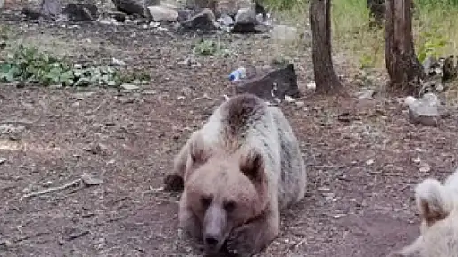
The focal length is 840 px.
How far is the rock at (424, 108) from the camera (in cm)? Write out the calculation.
Opposite edges: (404, 103), (440, 103)
Actual size ≈ 29.3 cm
Size in the image = 440 − 404 = 36 px
Distance from the camera = focal length × actual size ÷ size in the image = 840 × 29.3 ÷ 36 = 683.7 cm
